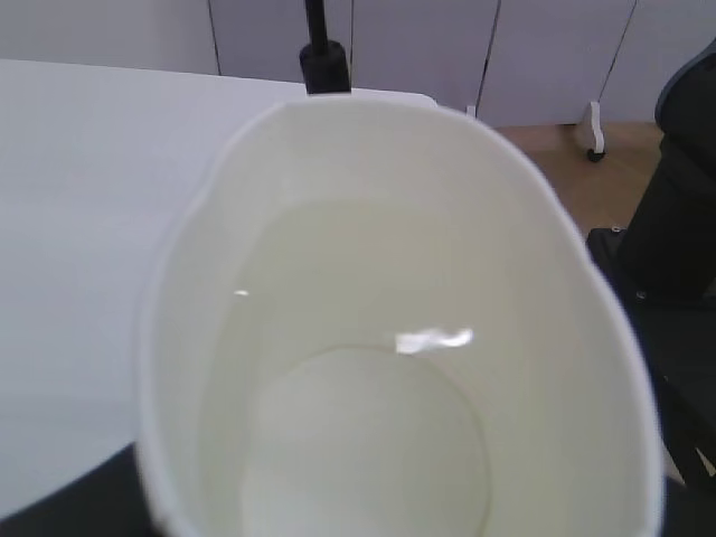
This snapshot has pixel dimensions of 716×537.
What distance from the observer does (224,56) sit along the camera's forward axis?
5.180 ft

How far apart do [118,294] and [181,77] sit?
34.2cm

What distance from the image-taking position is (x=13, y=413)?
0.35 meters

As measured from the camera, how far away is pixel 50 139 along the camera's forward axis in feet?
1.85

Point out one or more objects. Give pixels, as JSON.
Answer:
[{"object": "glint", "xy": [434, 339]}]

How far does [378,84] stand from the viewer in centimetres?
180.5

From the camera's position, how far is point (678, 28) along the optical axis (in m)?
1.88

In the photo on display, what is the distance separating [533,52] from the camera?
183.4cm

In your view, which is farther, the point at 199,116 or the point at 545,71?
the point at 545,71

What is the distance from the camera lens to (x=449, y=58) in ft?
5.86

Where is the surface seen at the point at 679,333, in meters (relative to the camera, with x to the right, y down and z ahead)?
(0.236, 0.061, 0.407)

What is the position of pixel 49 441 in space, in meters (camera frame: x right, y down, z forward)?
(-0.188, 0.117, 0.339)

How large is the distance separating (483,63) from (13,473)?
1779 mm

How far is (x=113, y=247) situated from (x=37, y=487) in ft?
0.64

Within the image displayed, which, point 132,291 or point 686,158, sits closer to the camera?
point 686,158

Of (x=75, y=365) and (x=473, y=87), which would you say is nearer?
(x=75, y=365)

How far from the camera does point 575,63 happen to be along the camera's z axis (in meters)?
1.90

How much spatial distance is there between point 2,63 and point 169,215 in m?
0.38
